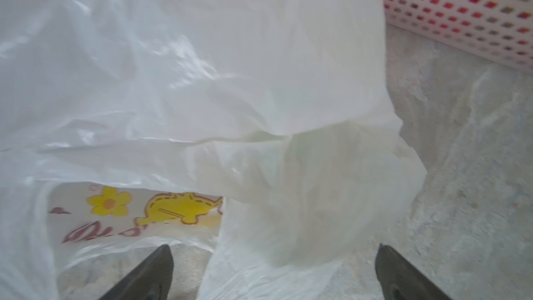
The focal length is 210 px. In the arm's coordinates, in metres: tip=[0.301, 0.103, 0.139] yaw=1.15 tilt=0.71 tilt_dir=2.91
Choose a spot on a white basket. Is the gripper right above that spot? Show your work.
White basket: at (502, 11)
Spot straight below the gripper: (296, 212)
Offset right in the picture ≈ 0.154 m
Offset up in the picture ≈ 0.141 m
Picture right, in the arm's axes = (cos(yaw), sin(yaw)) = (cos(1.15), sin(1.15)) = (0.408, 0.913)
Picture up, in the arm's axes = (-sin(yaw), cos(yaw)) = (-0.913, 0.408)
Move = offset right * picture right + offset up * picture up = 0.154 * (0.408, 0.913) + 0.141 * (-0.913, 0.408) = (-0.066, 0.198) m
Goal = tip + move = (0.301, 0.103) + (-0.066, 0.198) = (0.235, 0.301) m
Distance to move = sqrt((-0.066)^2 + 0.198^2) = 0.209 m
Lined up (within 0.02 m)? 0.209 >= 0.02, so no
